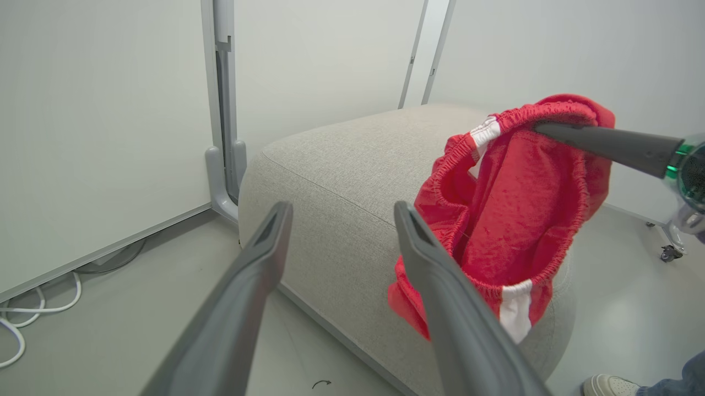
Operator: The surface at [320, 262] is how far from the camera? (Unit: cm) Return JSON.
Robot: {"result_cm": 41.3}
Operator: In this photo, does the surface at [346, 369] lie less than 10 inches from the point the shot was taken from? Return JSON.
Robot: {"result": false}
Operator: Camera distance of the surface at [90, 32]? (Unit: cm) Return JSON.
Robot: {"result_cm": 41.8}
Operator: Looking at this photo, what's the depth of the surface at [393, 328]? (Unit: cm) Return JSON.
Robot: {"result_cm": 36.1}
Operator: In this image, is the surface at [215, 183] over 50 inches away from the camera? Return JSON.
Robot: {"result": false}
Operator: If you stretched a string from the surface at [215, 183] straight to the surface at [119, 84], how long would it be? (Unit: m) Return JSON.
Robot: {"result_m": 0.321}
